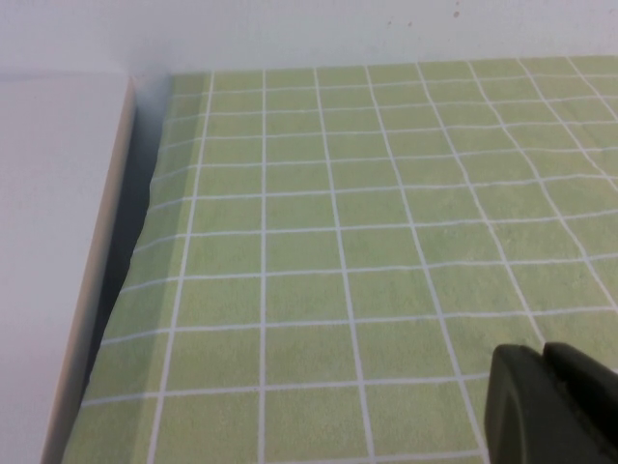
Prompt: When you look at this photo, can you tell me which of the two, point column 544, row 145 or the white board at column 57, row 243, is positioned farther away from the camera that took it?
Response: point column 544, row 145

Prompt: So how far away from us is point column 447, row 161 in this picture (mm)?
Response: 457 mm

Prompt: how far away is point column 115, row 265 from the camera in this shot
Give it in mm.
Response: 453 mm

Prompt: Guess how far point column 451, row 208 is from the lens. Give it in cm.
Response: 41.1 cm

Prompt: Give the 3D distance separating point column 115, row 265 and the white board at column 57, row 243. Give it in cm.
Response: 6.3 cm

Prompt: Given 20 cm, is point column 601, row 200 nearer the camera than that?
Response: nope

